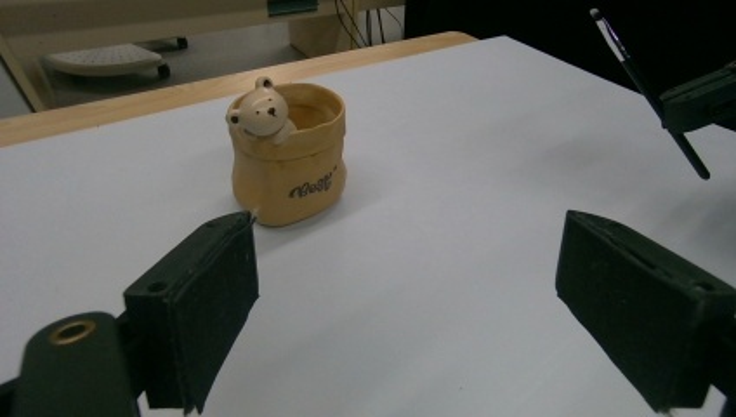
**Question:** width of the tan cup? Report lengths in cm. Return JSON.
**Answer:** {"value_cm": 7.2}

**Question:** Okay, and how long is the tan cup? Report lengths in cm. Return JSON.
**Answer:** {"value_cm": 10.1}

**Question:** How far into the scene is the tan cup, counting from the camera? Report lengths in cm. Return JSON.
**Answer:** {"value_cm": 24.0}

